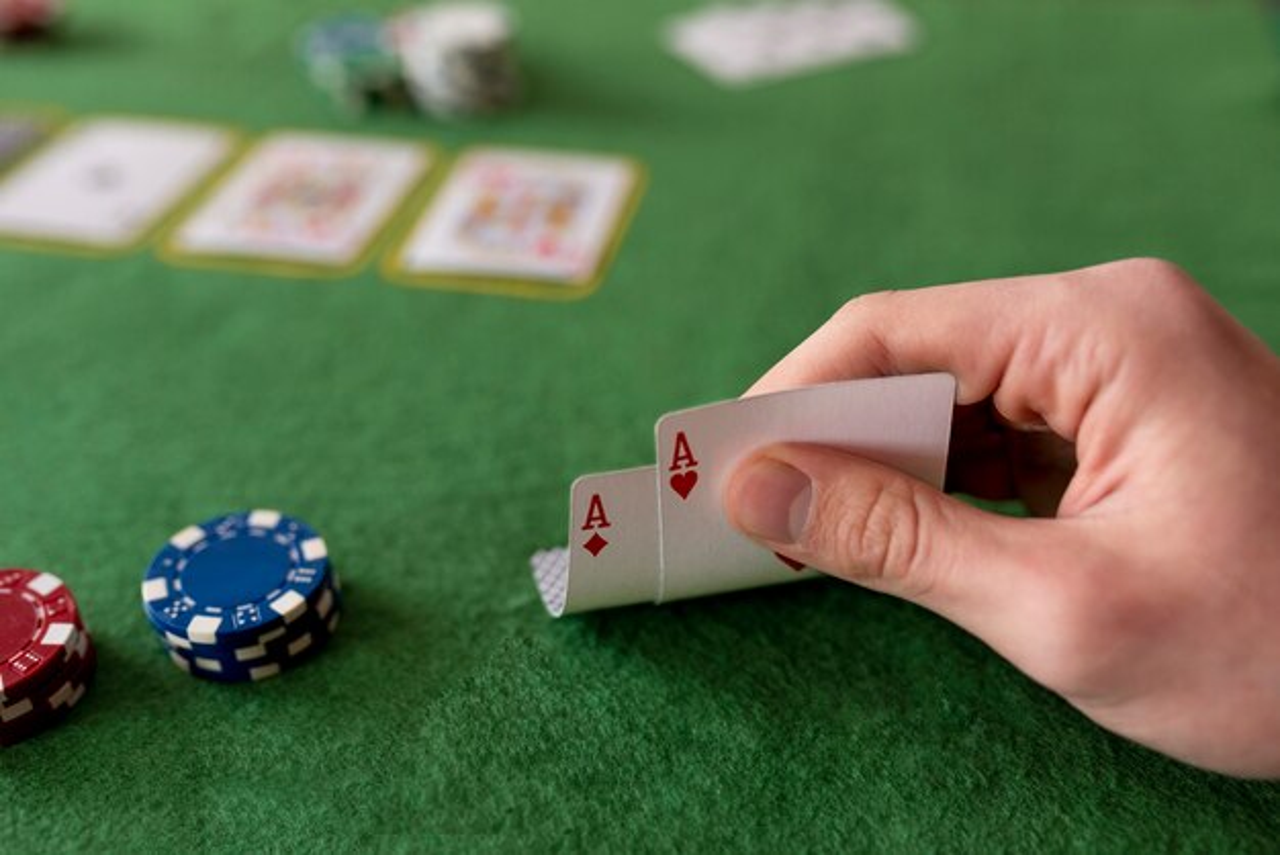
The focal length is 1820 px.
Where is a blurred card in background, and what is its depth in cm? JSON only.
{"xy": [303, 201], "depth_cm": 55.8}
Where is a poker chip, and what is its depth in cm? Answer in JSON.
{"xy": [242, 596], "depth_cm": 37.2}
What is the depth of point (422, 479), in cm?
42.9
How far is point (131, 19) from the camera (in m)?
0.713
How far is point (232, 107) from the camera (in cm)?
62.7
